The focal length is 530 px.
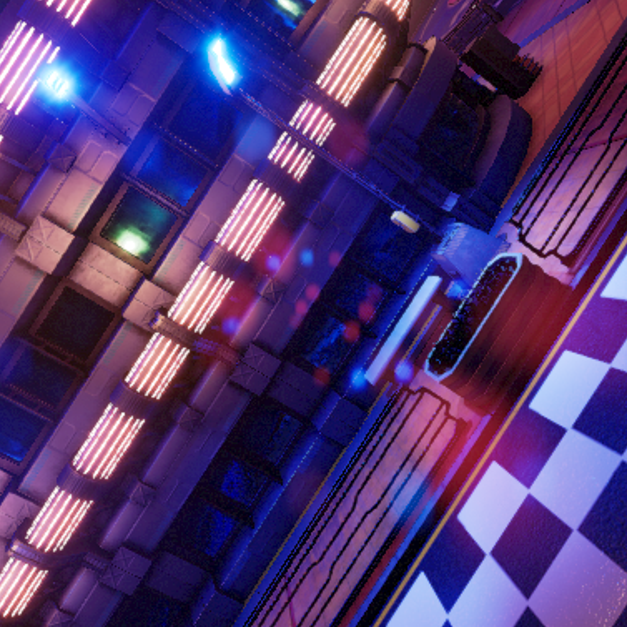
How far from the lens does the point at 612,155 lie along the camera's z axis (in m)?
8.60

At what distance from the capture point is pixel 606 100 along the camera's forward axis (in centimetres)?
991

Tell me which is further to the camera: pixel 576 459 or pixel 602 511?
pixel 576 459

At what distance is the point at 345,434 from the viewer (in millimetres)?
11584

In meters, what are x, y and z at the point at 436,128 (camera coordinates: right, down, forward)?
(2.85, -4.26, 12.14)

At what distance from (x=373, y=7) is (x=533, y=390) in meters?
7.89

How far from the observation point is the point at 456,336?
310 inches

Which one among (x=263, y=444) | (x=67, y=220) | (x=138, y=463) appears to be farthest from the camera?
(x=263, y=444)

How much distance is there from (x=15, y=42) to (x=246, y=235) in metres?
4.99

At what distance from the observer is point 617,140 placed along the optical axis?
8.73m

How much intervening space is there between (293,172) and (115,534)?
8290mm

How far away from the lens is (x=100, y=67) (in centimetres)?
1018

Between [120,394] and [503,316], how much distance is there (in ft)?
22.8

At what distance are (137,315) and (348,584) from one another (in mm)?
6278

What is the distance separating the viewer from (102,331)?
450 inches

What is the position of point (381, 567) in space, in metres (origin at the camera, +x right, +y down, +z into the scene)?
(1.03, 3.79, 7.94)

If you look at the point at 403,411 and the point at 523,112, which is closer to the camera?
the point at 403,411

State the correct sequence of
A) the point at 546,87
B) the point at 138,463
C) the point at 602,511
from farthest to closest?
the point at 546,87 > the point at 138,463 > the point at 602,511

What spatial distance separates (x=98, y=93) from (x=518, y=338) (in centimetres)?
873

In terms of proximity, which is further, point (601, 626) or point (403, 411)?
point (403, 411)

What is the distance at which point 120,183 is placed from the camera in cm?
1088

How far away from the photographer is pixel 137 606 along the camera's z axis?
12.3 metres

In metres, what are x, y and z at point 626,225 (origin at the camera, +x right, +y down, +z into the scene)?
(4.51, -1.27, 7.52)
